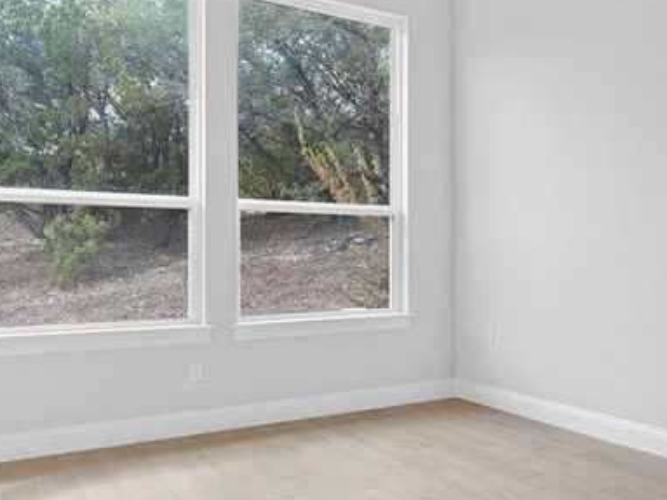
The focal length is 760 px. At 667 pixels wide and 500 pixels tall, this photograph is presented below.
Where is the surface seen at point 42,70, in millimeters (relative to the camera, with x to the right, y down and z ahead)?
(-1358, -871, 4055)

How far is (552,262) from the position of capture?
413 centimetres

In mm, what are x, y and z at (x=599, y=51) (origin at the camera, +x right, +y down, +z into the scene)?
(1397, -1048, 3792)

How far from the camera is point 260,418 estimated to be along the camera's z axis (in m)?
4.40

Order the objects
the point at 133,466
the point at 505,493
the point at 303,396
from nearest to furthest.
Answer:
the point at 505,493 → the point at 133,466 → the point at 303,396

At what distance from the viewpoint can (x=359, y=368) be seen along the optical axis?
4.69 metres

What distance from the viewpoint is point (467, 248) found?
4.85 m

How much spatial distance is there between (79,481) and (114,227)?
1281 millimetres

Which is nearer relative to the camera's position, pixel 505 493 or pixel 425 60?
pixel 505 493

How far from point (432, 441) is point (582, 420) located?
808 mm

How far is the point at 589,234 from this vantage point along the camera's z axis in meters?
3.86

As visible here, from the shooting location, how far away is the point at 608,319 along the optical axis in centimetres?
373

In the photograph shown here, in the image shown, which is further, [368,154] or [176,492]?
[368,154]

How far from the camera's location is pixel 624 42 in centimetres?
363

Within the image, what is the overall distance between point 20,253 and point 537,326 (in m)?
2.65

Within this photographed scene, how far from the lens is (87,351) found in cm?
404

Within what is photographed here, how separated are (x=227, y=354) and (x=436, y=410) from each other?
4.18 ft

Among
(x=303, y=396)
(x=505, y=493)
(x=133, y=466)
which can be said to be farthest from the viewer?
(x=303, y=396)

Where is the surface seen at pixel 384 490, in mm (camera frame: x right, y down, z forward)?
(221, 987, 3148)

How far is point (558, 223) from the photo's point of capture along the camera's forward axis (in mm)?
4095

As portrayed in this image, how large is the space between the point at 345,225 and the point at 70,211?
1.51 meters

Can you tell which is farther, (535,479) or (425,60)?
(425,60)

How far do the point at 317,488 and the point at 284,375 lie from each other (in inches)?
51.5
